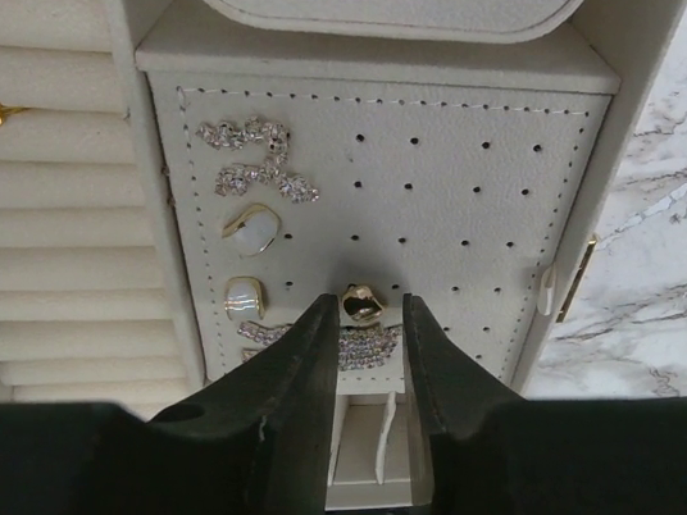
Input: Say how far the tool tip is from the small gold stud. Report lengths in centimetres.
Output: 0.2 centimetres
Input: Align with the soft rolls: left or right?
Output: Left
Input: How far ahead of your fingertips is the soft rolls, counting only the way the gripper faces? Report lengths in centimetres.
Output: 1.0 centimetres
